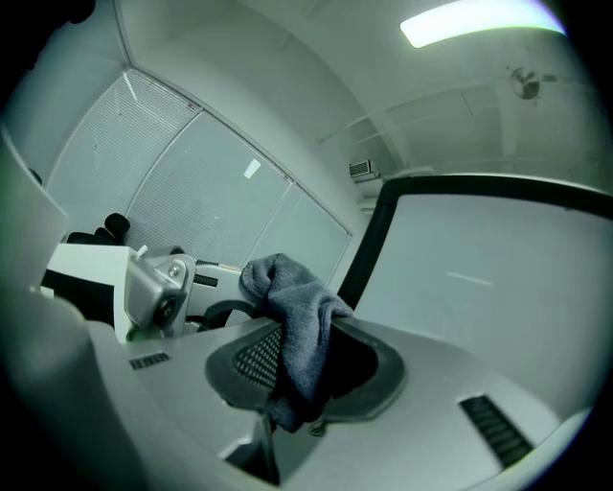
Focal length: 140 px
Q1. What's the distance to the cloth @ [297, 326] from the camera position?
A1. It's roughly 0.08 m from the lens.

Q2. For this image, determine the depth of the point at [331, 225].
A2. It's roughly 1.75 m from the lens.

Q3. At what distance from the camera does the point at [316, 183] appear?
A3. Maybe 1.53 m.

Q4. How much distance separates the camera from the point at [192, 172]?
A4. The point at [192, 172] sits about 0.90 m away.

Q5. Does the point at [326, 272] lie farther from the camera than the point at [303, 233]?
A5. yep

